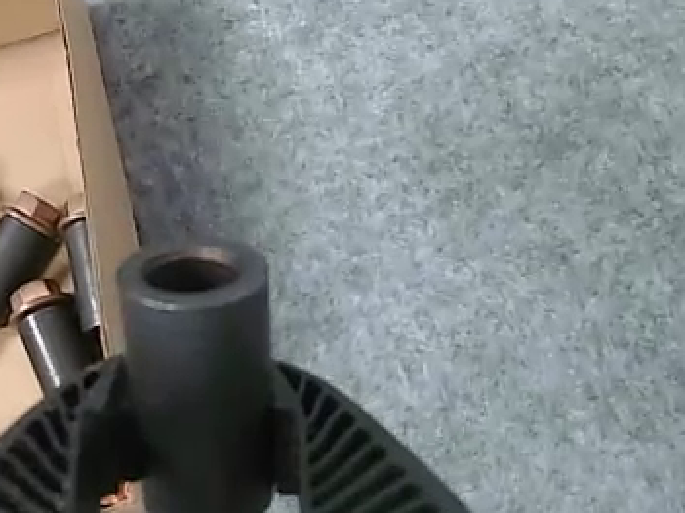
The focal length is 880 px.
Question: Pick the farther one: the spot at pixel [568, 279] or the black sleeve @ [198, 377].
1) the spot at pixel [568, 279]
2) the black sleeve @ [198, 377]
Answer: 1

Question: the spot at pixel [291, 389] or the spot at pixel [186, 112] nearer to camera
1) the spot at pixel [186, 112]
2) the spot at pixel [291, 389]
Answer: 2

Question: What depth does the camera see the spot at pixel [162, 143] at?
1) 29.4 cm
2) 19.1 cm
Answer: 1

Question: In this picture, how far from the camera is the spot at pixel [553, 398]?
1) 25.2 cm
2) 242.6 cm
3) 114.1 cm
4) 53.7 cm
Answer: 1

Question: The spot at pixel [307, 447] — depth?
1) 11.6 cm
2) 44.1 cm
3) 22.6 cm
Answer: 1

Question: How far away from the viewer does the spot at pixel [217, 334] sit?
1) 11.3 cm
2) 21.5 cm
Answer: 1

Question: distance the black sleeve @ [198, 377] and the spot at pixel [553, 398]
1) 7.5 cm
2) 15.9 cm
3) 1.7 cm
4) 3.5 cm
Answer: 2

